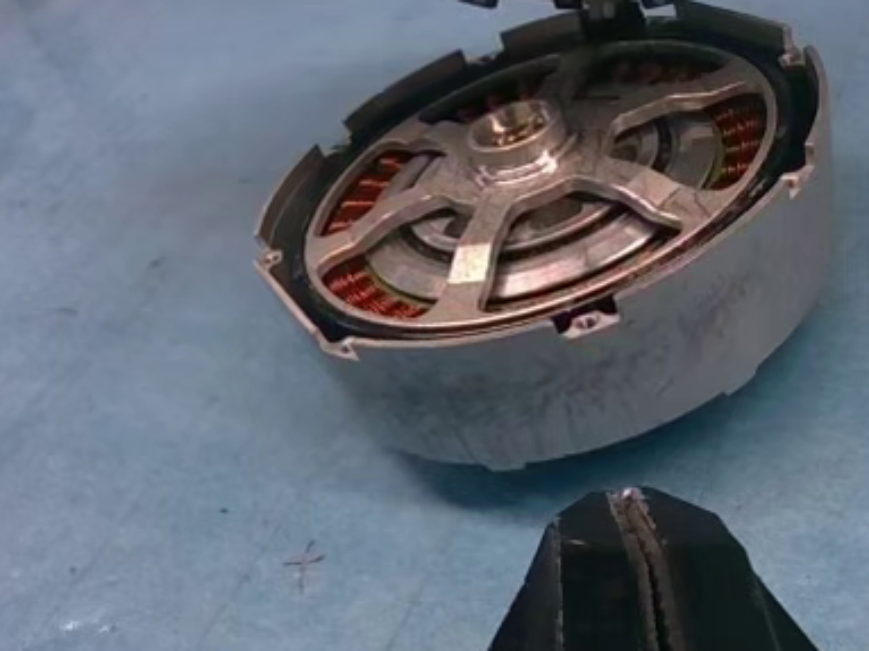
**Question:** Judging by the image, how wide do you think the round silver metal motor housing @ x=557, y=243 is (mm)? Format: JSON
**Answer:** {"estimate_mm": 80}

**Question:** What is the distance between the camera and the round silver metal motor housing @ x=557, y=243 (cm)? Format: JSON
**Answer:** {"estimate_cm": 13.5}

